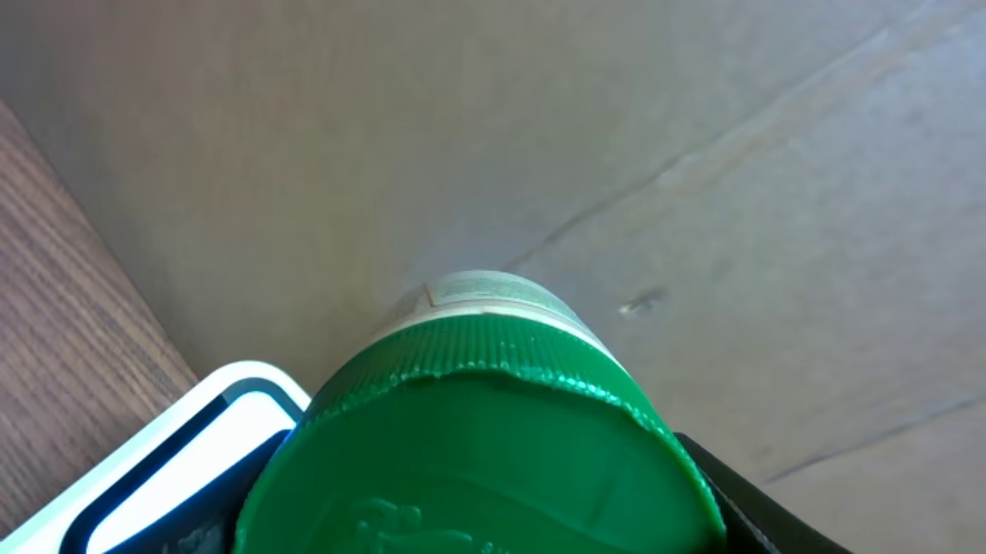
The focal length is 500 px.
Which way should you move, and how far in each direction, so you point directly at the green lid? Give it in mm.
1 millimetre to the left; 25 millimetres up.
